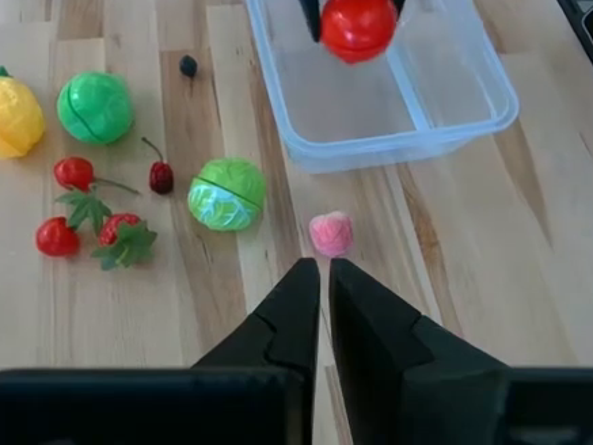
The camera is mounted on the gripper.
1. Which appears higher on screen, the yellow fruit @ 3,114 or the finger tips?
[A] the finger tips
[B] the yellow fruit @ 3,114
[B] the yellow fruit @ 3,114
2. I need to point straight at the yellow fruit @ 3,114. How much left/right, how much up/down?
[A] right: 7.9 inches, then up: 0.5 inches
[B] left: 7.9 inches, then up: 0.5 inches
[B] left: 7.9 inches, then up: 0.5 inches
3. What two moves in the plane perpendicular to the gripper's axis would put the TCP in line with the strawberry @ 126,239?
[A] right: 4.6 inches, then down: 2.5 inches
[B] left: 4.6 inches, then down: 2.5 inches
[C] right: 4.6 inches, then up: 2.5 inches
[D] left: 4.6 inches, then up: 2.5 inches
[B] left: 4.6 inches, then down: 2.5 inches
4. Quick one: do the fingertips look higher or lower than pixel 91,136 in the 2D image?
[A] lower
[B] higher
[A] lower
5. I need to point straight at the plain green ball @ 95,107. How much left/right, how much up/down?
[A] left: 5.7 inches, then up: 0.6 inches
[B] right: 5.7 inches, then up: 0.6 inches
[A] left: 5.7 inches, then up: 0.6 inches
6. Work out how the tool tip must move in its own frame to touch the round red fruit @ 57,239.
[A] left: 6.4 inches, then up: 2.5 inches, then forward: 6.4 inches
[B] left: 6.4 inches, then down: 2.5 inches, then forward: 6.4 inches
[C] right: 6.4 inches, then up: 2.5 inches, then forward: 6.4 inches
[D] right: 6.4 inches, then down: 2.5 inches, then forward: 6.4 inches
[B] left: 6.4 inches, then down: 2.5 inches, then forward: 6.4 inches
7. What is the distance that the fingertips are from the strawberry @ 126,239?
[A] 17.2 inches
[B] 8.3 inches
[B] 8.3 inches
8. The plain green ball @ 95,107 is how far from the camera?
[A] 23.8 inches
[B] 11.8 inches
[B] 11.8 inches
